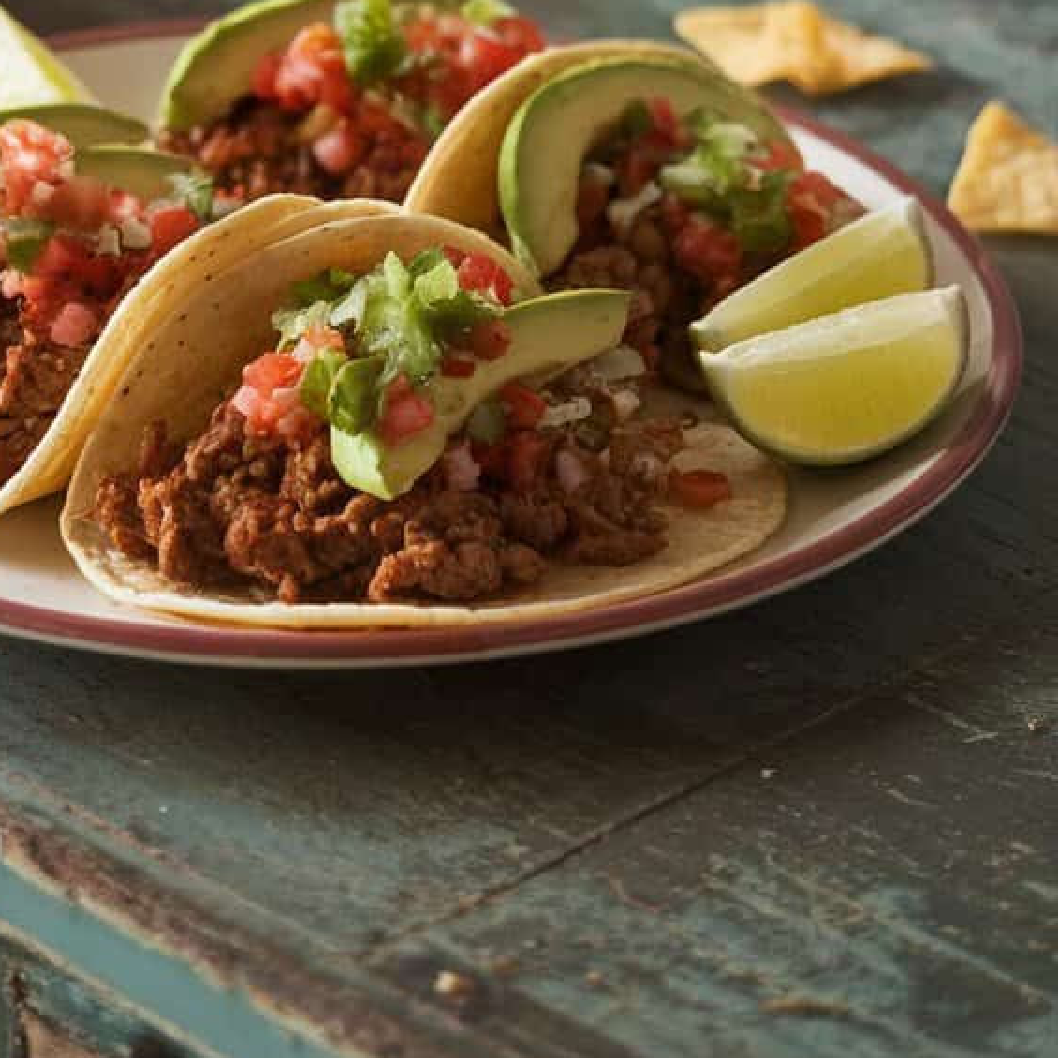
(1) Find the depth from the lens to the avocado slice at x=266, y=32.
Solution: The avocado slice at x=266, y=32 appears at a camera distance of 97.6 centimetres.
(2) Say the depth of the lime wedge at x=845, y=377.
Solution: Measured from the camera, the lime wedge at x=845, y=377 is 87.8 centimetres away.
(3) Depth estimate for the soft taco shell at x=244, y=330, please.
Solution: Looking through the camera, the soft taco shell at x=244, y=330 is about 87.6 centimetres away.
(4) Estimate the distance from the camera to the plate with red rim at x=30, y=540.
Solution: The range from the camera to the plate with red rim at x=30, y=540 is 86.6 centimetres.
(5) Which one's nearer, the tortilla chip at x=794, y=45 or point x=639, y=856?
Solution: Weighing the tortilla chip at x=794, y=45 against point x=639, y=856 for camera distance, the nearer is point x=639, y=856.
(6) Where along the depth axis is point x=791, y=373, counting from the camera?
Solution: The depth of point x=791, y=373 is 87.7 centimetres.
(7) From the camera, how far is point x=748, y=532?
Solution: The distance from the camera to point x=748, y=532 is 85.9 centimetres.
